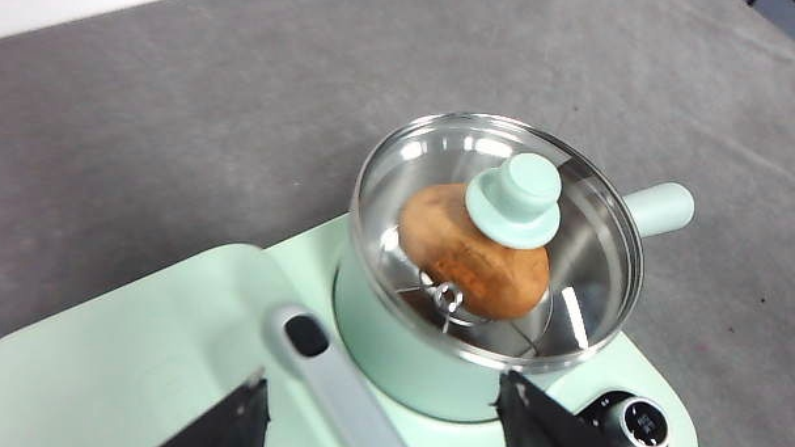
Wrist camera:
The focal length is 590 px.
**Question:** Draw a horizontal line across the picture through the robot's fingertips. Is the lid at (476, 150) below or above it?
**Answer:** above

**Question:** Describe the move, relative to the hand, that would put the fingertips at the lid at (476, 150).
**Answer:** 5.4 cm right, 0.1 cm up, 25.4 cm forward

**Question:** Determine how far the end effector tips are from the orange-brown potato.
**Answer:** 19.1 cm

